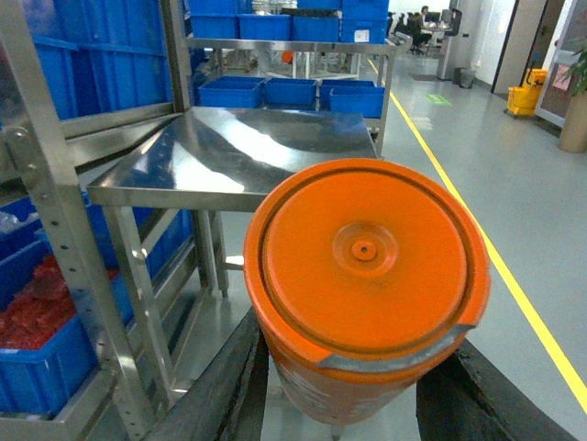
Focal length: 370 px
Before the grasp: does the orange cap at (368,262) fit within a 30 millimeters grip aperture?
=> No.
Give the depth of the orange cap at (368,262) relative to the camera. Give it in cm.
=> Around 6.6 centimeters.
